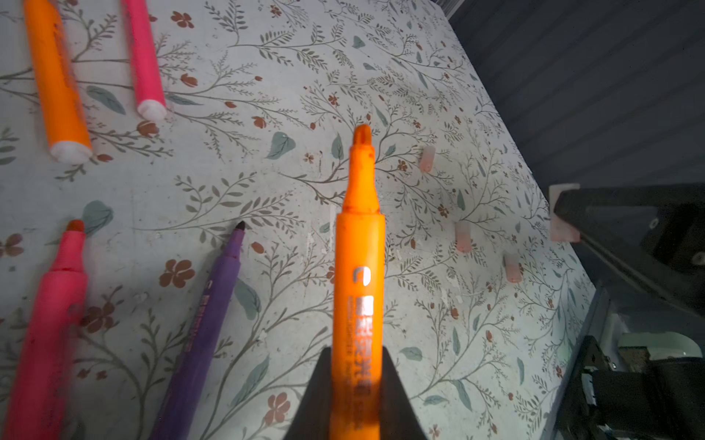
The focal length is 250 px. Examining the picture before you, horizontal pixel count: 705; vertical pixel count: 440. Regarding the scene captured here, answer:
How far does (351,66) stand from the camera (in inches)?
12.45

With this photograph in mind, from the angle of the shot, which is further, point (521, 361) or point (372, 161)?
point (521, 361)

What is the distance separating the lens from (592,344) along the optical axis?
38.6cm

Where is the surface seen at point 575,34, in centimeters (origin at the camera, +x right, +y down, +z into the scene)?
(44.5, -34.8, 49.4)

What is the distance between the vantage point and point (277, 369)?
0.155m

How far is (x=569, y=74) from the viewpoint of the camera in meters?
0.512

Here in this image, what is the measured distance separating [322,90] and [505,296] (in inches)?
12.82

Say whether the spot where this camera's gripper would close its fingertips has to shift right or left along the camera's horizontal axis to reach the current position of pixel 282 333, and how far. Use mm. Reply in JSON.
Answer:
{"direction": "left", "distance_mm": 46}

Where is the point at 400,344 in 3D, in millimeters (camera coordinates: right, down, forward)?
(40, 99, 210)

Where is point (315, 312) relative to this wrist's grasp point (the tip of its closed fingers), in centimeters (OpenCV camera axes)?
(-2.7, 1.2, 8.7)

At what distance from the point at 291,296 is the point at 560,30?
712 millimetres

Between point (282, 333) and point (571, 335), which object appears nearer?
point (282, 333)

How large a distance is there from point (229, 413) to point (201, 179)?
0.135m

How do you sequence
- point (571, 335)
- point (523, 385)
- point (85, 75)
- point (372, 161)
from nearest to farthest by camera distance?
point (372, 161) < point (85, 75) < point (523, 385) < point (571, 335)

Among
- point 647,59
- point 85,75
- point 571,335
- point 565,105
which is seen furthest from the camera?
point 565,105

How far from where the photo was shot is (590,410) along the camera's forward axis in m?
0.311

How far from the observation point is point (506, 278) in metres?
0.337

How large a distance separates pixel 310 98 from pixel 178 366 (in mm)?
232

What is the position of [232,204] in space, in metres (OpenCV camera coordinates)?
(-0.086, -0.011, 0.176)

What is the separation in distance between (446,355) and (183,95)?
0.302m

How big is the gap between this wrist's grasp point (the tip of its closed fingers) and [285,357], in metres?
0.085

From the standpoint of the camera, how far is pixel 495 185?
1.384 feet

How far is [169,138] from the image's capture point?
169mm

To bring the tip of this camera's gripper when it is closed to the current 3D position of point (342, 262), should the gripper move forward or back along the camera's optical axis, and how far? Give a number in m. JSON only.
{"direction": "back", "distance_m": 0.023}

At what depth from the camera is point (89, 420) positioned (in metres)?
0.110

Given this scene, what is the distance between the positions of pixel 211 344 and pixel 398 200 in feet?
0.680

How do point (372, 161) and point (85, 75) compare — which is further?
point (85, 75)
